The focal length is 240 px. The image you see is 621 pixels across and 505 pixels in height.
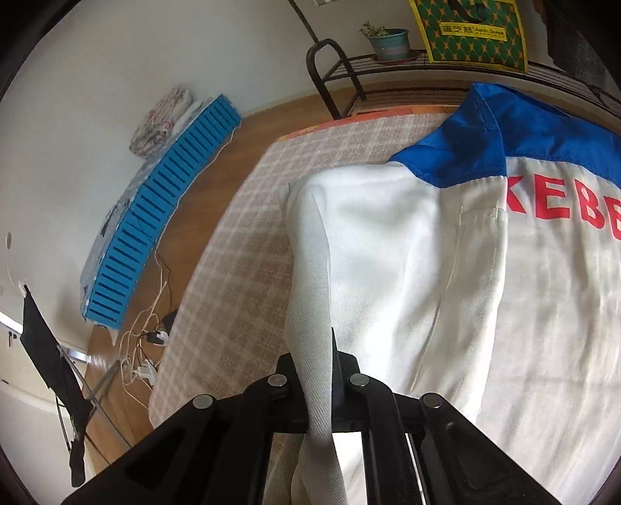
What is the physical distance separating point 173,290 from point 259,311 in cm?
84.0

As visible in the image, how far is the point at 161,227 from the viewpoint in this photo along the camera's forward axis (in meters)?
1.24

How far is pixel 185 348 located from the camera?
0.30 m

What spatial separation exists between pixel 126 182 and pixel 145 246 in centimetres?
98.1

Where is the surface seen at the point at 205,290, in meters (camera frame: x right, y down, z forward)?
(-0.161, 0.032, 0.332)

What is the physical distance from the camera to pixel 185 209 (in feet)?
3.93

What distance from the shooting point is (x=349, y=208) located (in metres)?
0.19

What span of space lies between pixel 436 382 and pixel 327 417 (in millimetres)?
100

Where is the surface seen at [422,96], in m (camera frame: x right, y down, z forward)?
(0.440, -0.695, 0.696)

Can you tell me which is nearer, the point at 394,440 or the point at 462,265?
the point at 394,440

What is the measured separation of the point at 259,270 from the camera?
0.932 feet

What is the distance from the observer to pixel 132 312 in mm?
1060

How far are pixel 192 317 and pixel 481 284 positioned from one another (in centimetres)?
36.0

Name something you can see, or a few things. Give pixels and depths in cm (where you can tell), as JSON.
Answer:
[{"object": "blue slatted board", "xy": [155, 217], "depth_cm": 119.3}, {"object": "black rack", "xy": [333, 74], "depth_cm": 70.5}, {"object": "blue collar", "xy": [484, 143], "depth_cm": 17.3}, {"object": "white work jacket", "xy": [388, 253], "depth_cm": 18.0}, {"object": "potted plant", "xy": [390, 42]}, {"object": "yellow-green bag", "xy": [470, 30]}]

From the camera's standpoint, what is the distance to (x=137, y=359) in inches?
33.26

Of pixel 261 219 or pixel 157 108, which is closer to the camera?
pixel 261 219

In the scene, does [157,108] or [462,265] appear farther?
[157,108]

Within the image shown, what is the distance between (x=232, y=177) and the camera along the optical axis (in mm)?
1058
